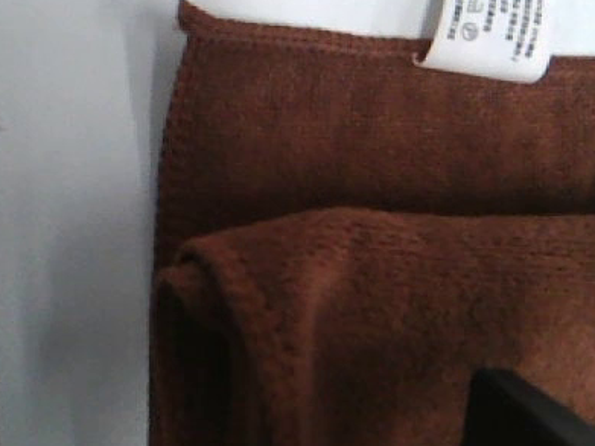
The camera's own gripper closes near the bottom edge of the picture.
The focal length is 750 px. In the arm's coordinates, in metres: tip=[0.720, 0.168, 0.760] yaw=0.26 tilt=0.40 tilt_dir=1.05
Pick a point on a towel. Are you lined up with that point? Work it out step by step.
Towel: at (382, 229)
Spot straight below the gripper: (223, 417)
Offset right in the picture ~ 0.025 m
Offset up in the picture ~ 0.032 m
Picture right, in the arm's axes = (cos(yaw), sin(yaw)) = (cos(0.26), sin(0.26)) = (0.966, 0.257)
Picture up, in the arm's axes = (-sin(yaw), cos(yaw)) = (-0.257, 0.966)
Move = offset right * picture right + offset up * picture up = 0.025 * (0.966, 0.257) + 0.032 * (-0.257, 0.966) = (0.016, 0.037) m
Goal = tip + move = (0.720, 0.168) + (0.016, 0.037) = (0.736, 0.205) m
Distance to move = sqrt(0.016**2 + 0.037**2) = 0.040 m
Lined up (within 0.02 m)? 0.040 >= 0.02, so no
